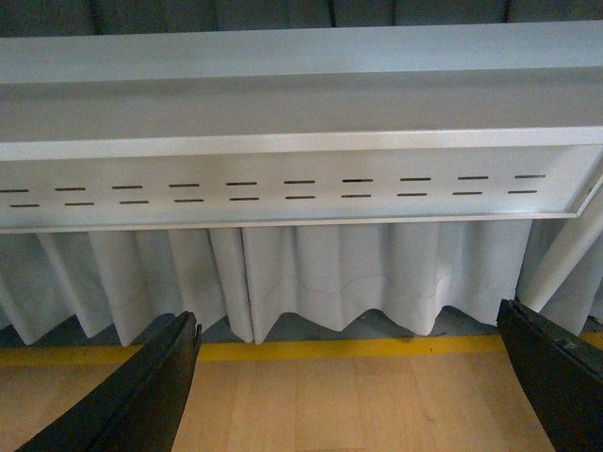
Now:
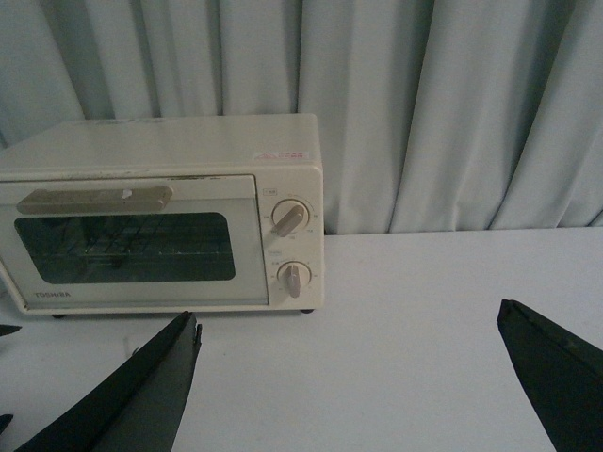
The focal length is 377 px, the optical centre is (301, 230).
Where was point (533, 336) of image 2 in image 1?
on the gripper
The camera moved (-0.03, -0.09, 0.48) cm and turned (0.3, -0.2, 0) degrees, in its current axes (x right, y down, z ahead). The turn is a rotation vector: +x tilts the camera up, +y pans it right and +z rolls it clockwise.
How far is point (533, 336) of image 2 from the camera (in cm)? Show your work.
In image 1: it moves with the camera, so can't triangulate
Estimated depth ≈ 8.6 cm
